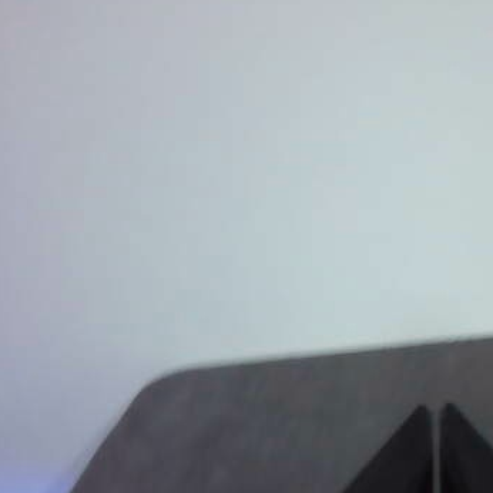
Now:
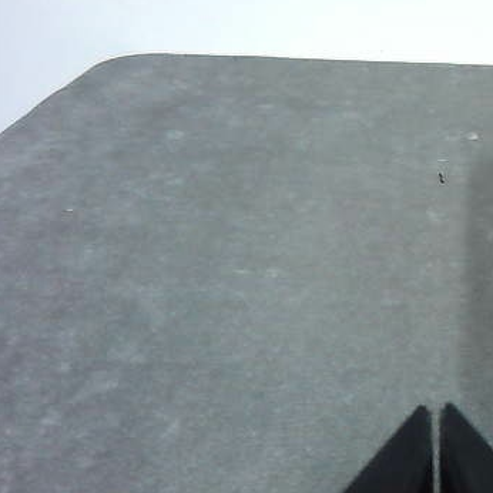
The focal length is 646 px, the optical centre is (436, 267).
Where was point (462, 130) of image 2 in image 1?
hidden
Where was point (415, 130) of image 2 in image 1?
hidden
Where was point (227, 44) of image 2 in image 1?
[254, 352]
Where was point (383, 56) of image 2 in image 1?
[389, 342]
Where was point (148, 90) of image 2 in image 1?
[190, 416]
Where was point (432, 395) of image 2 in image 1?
out of view
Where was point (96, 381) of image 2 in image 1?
out of view
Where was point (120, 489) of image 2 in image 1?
out of view
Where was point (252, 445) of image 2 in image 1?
out of view
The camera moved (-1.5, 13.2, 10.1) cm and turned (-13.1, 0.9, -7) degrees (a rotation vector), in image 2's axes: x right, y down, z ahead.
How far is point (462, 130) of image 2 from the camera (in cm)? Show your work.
Match in image 1: hidden, so can't triangulate
Estimated depth ≈ 55.8 cm
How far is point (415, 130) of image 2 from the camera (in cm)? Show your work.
Match in image 1: hidden, so can't triangulate
Estimated depth ≈ 55.4 cm
